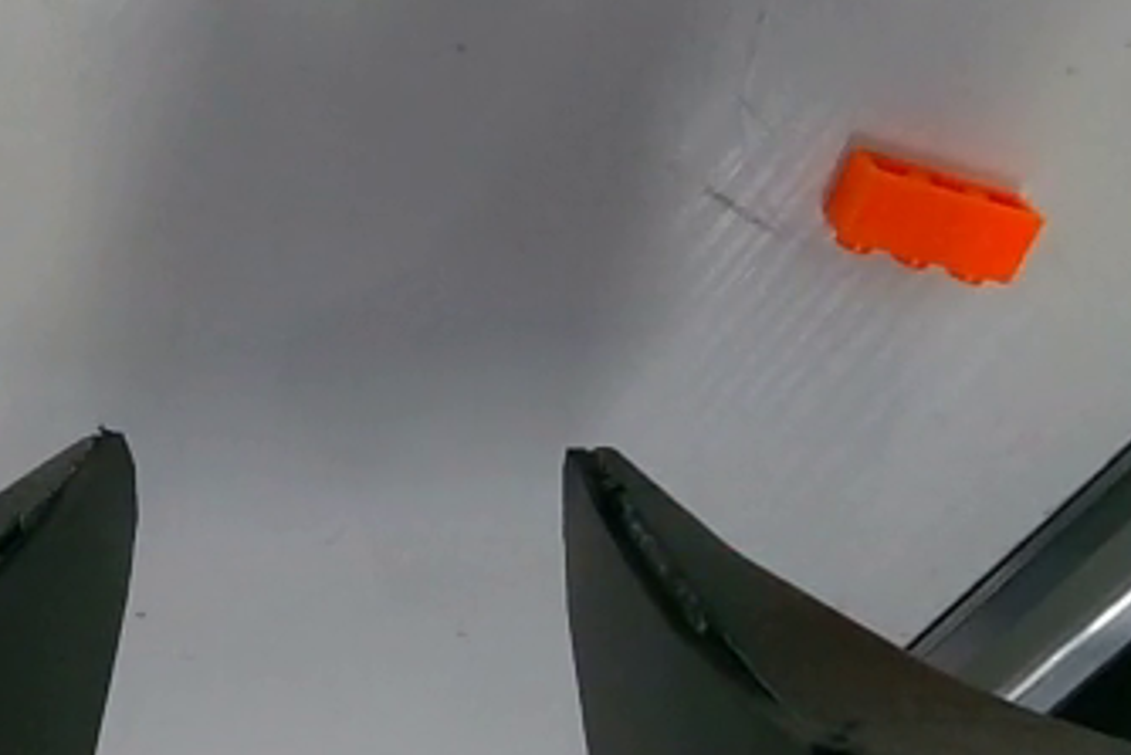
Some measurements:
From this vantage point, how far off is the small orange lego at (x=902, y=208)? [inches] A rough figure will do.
It's 6 inches away.

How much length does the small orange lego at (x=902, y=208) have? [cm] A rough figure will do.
About 3 centimeters, I think.

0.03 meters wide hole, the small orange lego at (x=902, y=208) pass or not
yes

